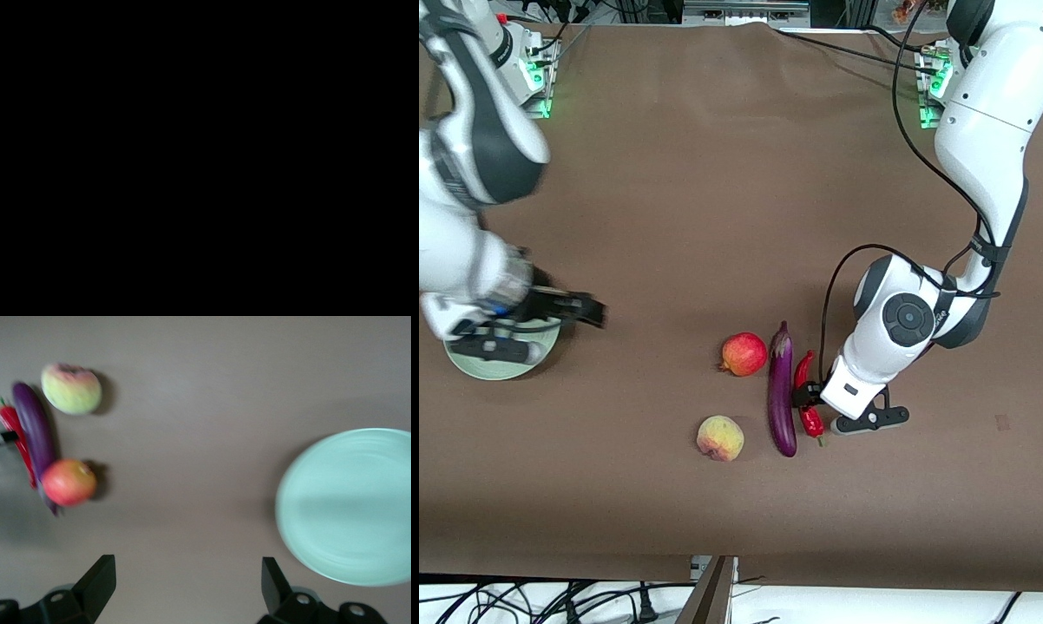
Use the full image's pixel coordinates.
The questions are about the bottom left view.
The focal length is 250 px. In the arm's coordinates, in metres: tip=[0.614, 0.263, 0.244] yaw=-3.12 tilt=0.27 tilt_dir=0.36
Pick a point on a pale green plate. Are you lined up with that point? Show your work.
Pale green plate: pixel (350, 506)
Spot straight below the gripper: (237, 478)
Offset right in the image: about 0.164 m
Offset up in the image: about -0.032 m
Image right, in the arm's axes = (cos(yaw), sin(yaw)) = (cos(-3.12), sin(-3.12)) = (-1.000, -0.022)
Image up, in the arm's axes = (-sin(yaw), cos(yaw)) = (0.022, -1.000)
Move = offset right * image right + offset up * image up = 0.164 * (-1.000, -0.022) + (-0.032) * (0.022, -1.000) = (-0.165, 0.028) m
New position = tip + move = (0.614, 0.263) + (-0.165, 0.028) = (0.449, 0.291) m
Length of the move = sqrt((-0.165)^2 + 0.028^2) = 0.167 m
Lined up (within 0.02 m)? 0.167 >= 0.02, so no
